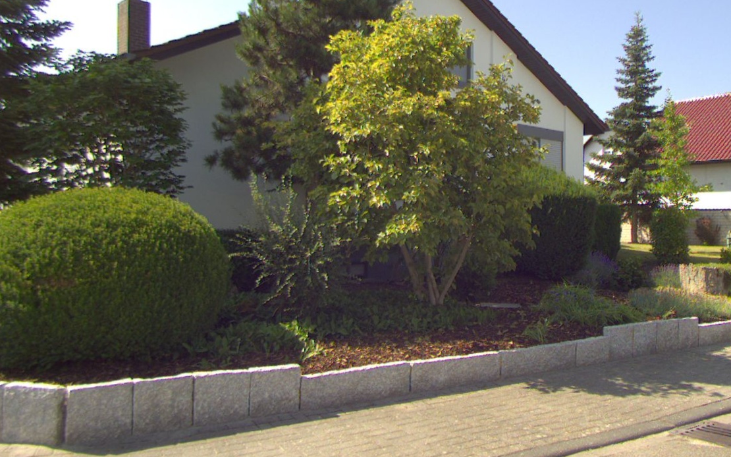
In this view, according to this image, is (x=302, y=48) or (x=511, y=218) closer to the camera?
(x=511, y=218)

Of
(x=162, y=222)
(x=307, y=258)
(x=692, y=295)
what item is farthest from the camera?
(x=692, y=295)

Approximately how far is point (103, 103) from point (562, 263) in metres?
7.60

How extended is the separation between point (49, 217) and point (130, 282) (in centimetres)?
86

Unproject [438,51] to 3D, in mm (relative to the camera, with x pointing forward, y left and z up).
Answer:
(7511, -871, 2005)

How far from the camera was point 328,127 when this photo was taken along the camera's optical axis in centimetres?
746

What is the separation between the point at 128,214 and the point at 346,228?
2325 millimetres

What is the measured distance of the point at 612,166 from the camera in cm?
2929

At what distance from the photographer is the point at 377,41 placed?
7.01m

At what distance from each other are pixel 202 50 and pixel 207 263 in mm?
7455

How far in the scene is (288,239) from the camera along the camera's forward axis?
7022mm

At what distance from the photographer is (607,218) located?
1911 centimetres

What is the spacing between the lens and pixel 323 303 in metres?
7.73

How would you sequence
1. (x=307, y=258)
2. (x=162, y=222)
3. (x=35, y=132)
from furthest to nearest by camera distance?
(x=35, y=132) > (x=307, y=258) > (x=162, y=222)

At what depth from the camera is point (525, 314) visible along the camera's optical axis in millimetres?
7716

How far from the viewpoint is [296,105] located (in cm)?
779

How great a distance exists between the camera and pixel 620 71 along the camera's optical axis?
2927 cm

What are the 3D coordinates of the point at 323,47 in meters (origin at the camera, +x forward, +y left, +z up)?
(9.17, 0.59, 2.47)

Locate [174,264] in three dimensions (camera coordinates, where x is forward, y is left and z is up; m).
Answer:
(5.87, 1.66, -0.30)

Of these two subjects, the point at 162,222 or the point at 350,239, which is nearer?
the point at 162,222

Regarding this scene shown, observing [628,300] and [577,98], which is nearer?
[628,300]

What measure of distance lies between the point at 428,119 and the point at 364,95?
812mm

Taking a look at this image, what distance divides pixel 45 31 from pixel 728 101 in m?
33.4
